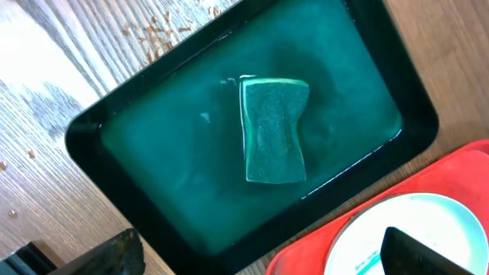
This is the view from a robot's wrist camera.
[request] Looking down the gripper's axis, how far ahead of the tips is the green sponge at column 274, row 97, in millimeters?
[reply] 150 millimeters
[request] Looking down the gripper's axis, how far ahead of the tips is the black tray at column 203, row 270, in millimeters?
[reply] 118 millimeters
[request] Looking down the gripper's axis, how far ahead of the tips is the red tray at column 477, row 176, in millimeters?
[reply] 177 millimeters
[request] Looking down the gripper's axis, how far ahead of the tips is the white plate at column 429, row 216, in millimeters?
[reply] 158 millimeters
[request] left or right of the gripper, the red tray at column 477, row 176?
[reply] right
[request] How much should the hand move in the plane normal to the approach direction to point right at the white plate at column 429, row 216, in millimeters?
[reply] right: 184 millimeters and down: 122 millimeters
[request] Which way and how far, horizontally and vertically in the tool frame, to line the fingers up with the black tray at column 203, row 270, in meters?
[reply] left: 0.061 meters and down: 0.160 meters
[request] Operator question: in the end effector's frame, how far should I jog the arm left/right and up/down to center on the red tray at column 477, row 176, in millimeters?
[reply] right: 236 millimeters and down: 82 millimeters
